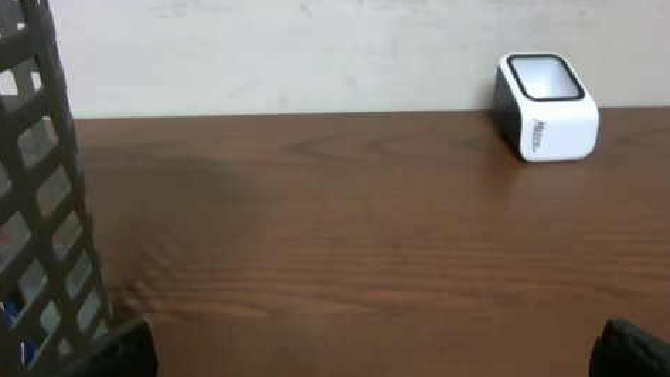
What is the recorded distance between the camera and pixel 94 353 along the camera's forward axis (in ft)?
0.27

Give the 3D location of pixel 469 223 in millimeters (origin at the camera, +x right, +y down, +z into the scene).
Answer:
(119, 30, 398)

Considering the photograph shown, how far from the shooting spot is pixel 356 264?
1.181ft

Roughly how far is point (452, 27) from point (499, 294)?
1.146 ft

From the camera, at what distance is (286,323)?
1.025 ft

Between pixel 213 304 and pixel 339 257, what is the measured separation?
0.327 feet

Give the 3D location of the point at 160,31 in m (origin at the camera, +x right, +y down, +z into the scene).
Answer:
(-0.200, -0.181, 0.544)

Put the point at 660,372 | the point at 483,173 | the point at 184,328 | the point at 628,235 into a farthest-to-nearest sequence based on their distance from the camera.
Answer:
1. the point at 483,173
2. the point at 628,235
3. the point at 184,328
4. the point at 660,372

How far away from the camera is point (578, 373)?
0.875 feet

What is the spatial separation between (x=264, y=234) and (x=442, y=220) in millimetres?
155

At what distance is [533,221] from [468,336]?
0.488ft

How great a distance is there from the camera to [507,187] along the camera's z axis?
44.2cm

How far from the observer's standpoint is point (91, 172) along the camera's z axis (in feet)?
1.63

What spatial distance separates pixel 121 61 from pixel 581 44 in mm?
567

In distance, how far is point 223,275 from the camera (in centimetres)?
35.5

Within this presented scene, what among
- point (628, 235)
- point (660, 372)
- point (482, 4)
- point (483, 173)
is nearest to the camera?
point (660, 372)

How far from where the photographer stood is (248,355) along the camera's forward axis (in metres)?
0.29

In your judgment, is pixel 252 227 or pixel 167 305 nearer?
pixel 167 305

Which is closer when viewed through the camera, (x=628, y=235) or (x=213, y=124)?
(x=628, y=235)

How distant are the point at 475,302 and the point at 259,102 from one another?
1.264 feet

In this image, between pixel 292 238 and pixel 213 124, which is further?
pixel 213 124

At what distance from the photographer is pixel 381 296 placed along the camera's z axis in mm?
329

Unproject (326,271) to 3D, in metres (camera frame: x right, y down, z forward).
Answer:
(-0.006, 0.063, 0.354)
